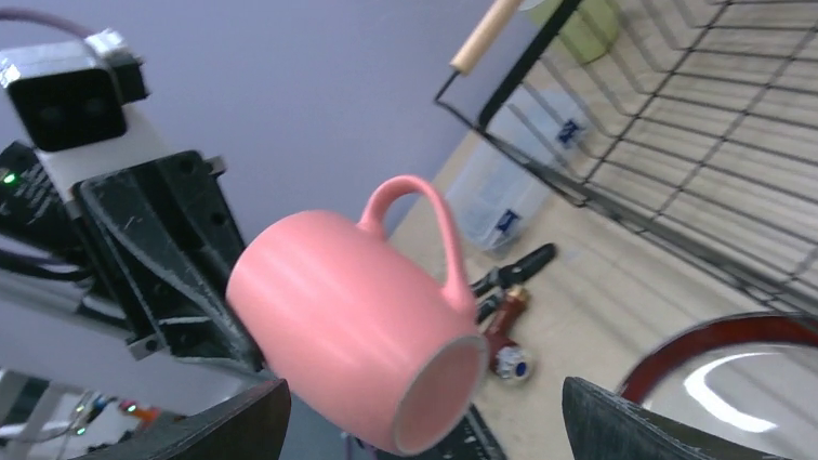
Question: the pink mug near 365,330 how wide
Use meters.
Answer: ~0.091 m

